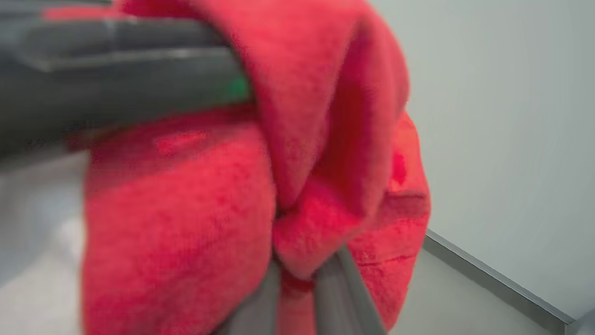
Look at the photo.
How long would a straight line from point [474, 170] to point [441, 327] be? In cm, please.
34.0

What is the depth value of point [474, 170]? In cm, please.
58.9

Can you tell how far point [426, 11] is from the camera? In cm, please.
53.8

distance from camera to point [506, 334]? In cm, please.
59.6

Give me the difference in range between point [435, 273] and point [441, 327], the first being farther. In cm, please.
11.7

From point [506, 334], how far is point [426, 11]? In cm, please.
68.4

